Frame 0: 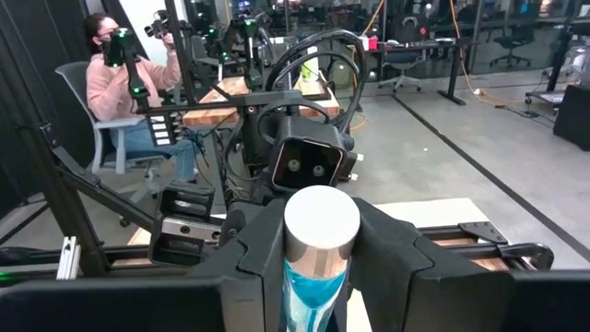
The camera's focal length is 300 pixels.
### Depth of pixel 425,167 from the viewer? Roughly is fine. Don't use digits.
eight feet

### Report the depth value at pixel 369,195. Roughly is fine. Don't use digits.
seven feet

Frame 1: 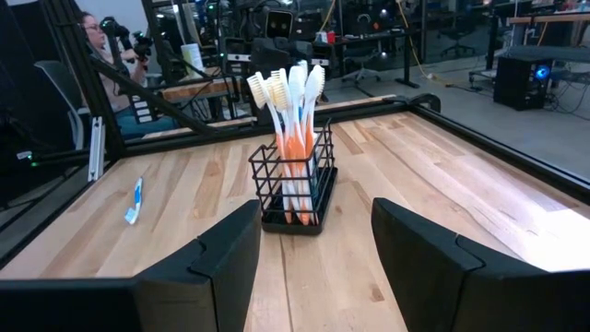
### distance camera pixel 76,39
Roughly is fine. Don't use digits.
two feet

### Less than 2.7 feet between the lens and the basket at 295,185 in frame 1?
yes

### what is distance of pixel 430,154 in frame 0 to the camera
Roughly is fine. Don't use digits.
nine feet

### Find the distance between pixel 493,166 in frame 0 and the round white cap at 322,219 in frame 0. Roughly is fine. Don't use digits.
nine feet

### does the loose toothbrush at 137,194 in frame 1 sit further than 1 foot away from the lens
yes

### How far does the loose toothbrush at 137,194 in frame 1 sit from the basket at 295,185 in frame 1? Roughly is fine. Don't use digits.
one foot

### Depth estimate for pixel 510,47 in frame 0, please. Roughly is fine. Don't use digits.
fourteen feet

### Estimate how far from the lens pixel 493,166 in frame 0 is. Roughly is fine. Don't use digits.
eight feet

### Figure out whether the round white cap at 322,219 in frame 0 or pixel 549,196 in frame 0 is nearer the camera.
the round white cap at 322,219 in frame 0

